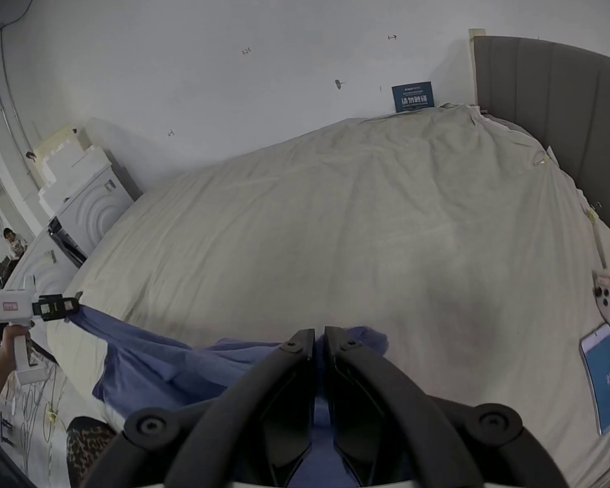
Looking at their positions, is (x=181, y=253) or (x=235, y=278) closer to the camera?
(x=235, y=278)

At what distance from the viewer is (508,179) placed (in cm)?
33.8

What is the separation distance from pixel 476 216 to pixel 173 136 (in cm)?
146.8

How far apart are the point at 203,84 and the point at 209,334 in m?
1.12

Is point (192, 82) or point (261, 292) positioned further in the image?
point (192, 82)

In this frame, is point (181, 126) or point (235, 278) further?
point (181, 126)

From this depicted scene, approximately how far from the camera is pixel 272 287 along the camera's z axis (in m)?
0.41

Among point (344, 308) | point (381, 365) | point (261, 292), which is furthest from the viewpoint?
point (261, 292)

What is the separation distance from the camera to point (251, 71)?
841 mm

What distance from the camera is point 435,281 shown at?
0.975 ft

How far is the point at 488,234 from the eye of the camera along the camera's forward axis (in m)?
0.30

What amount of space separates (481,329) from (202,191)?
3.167 feet

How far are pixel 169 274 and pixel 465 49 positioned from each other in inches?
52.28

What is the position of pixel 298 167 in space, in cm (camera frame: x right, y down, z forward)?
(-2.1, -24.1, 70.8)

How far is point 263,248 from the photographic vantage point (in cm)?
48.5

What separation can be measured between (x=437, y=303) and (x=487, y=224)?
0.17 metres

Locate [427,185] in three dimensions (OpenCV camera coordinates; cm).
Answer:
(25.1, -11.8, 42.4)

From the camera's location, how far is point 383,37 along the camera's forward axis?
2.109ft

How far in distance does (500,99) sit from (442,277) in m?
0.66

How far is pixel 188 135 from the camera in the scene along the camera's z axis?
1130mm

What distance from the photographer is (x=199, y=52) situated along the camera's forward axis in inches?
30.65

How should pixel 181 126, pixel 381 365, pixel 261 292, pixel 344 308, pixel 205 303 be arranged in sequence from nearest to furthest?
pixel 381 365
pixel 344 308
pixel 261 292
pixel 205 303
pixel 181 126

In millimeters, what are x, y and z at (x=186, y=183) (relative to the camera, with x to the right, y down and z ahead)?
(-609, -298, 1075)
